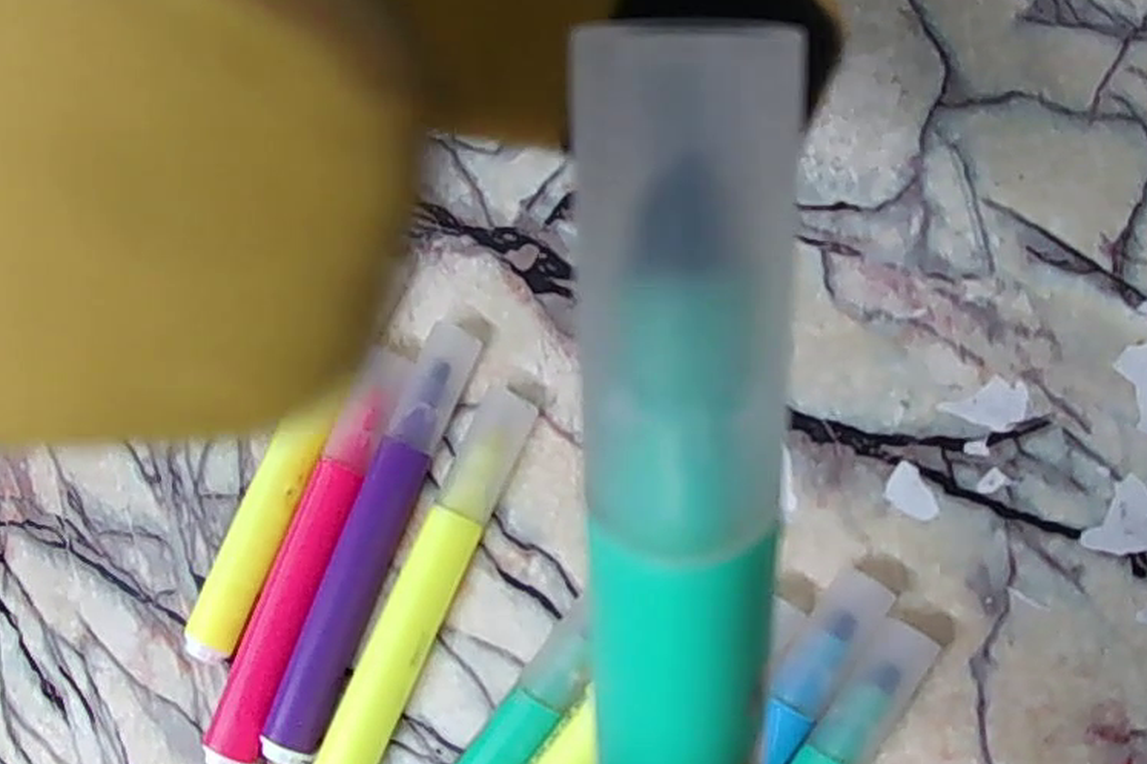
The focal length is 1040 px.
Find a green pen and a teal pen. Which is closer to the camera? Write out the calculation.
Green pen: pixel (865, 709), depth ≈ 21.4 cm
Teal pen: pixel (680, 115), depth ≈ 6.2 cm
Compare the depths: 6.2 < 21.4
Closer to the camera: teal pen
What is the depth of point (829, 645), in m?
0.22
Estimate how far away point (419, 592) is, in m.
0.25
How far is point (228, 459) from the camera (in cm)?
29.1
